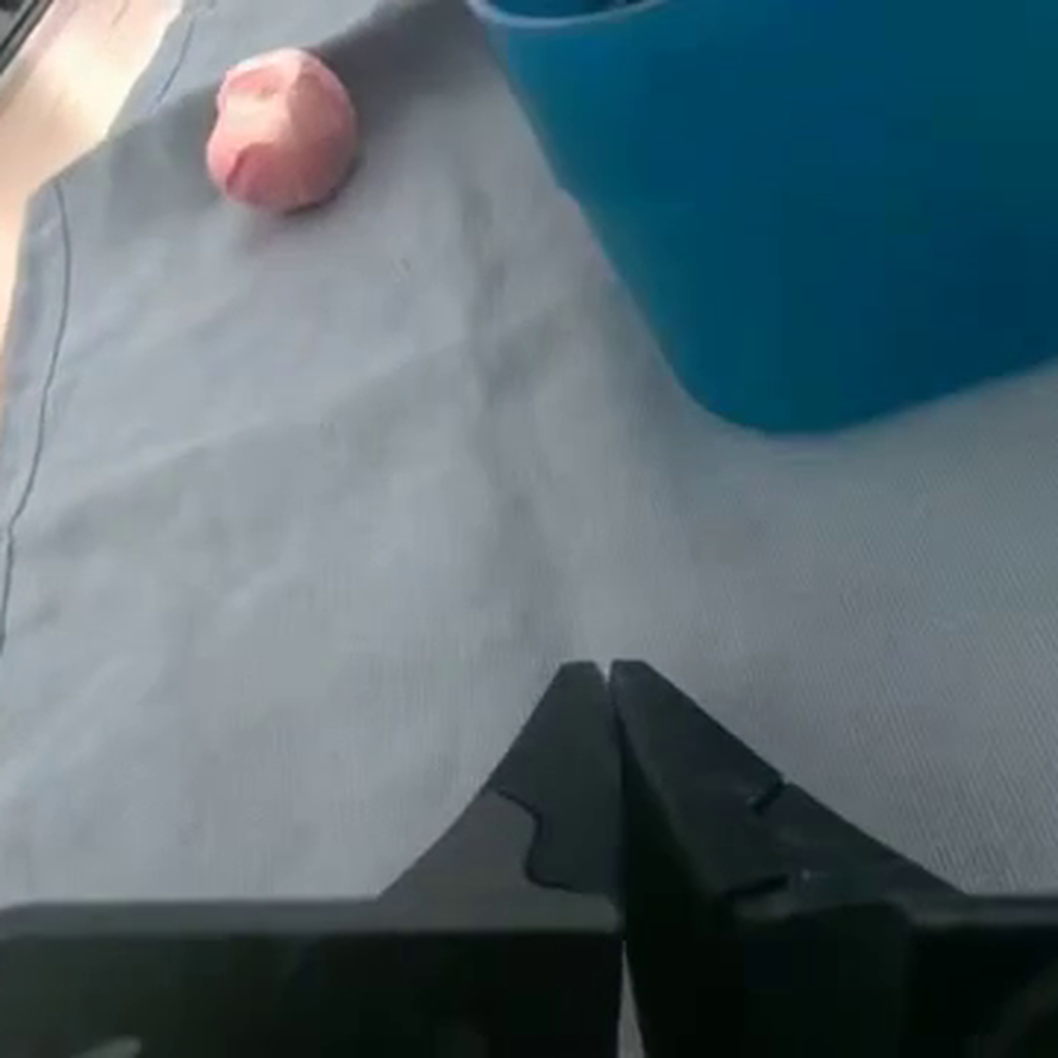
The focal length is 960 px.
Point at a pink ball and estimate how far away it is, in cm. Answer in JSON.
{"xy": [283, 142], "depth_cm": 21.3}
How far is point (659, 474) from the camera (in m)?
0.15
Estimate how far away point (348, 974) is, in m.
0.04
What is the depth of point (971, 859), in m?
0.11
